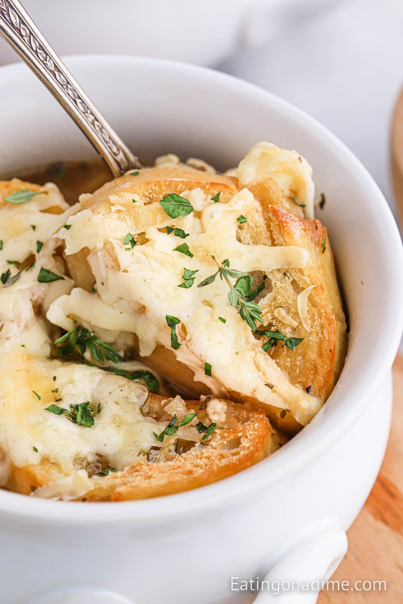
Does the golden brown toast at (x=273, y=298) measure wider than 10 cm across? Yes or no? no
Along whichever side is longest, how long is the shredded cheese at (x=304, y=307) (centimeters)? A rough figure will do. about 1 cm
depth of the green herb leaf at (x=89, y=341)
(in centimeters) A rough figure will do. about 23 cm
